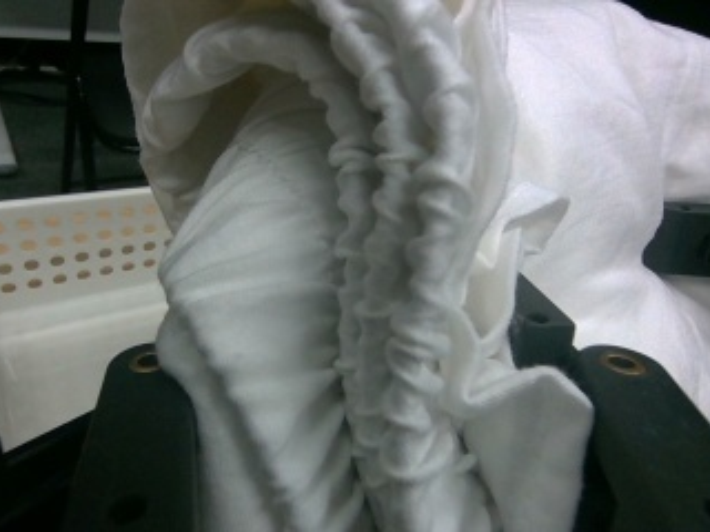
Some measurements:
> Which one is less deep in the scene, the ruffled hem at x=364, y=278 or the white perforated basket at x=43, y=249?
The ruffled hem
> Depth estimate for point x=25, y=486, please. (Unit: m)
0.060 meters
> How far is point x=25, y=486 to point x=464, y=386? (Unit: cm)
6.1 centimeters
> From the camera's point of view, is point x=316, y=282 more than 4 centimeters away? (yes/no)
Yes
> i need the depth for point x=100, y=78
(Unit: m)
0.920 meters
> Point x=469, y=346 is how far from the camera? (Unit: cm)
6.9 centimeters
